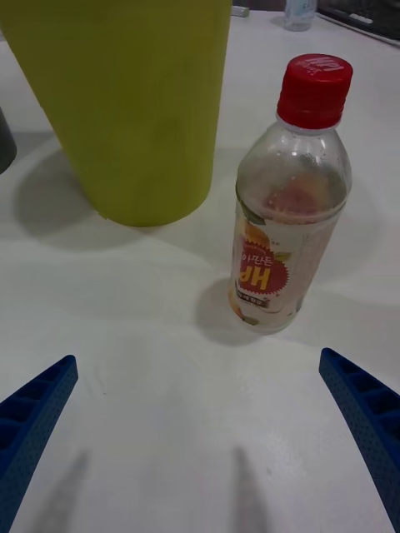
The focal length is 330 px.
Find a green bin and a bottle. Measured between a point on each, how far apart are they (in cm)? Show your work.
Green bin: pixel (125, 101), depth ~ 25.2 cm
Bottle: pixel (287, 207), depth ~ 17.8 cm
Gap in the image plane ~ 14.3 cm
Depth gap = 25.2 - 17.8 = 7.4 cm
Distance = sqrt(gap in the image plane**2 + depth gap**2) = sqrt(14.3**2 + 7.4**2) = 16.1 cm
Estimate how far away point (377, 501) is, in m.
0.213
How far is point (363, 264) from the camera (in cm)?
33.0
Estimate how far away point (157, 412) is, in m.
0.253
